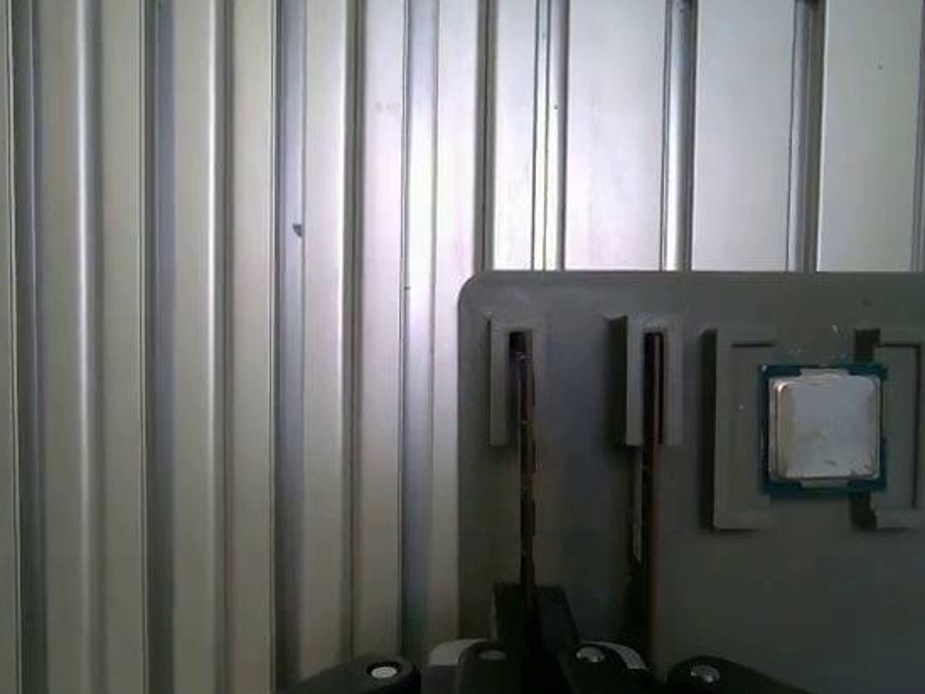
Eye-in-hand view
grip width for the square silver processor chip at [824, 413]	3 centimetres
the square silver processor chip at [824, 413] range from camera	19 centimetres
